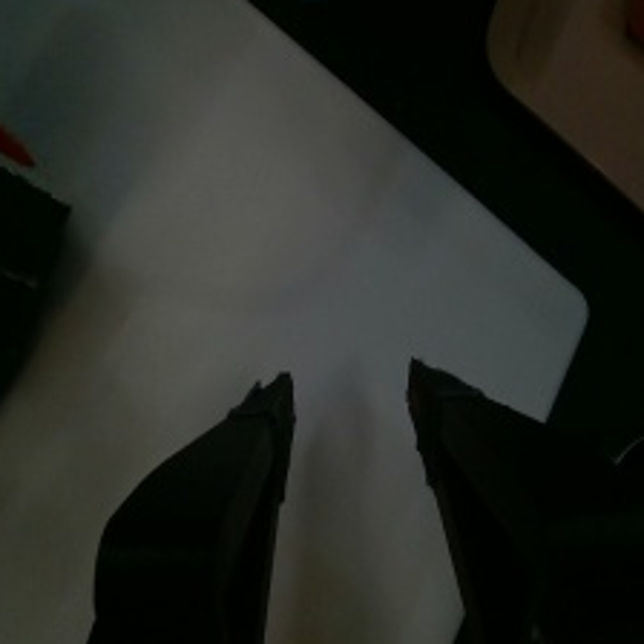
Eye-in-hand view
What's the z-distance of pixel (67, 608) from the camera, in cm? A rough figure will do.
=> ~16 cm
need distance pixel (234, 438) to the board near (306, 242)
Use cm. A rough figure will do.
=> ~9 cm
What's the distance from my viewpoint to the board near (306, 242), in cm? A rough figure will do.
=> ~18 cm
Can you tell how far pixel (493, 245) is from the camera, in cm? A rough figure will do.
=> ~19 cm
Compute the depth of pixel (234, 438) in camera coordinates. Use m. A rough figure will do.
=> ~0.10 m
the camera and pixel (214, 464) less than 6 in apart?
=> yes
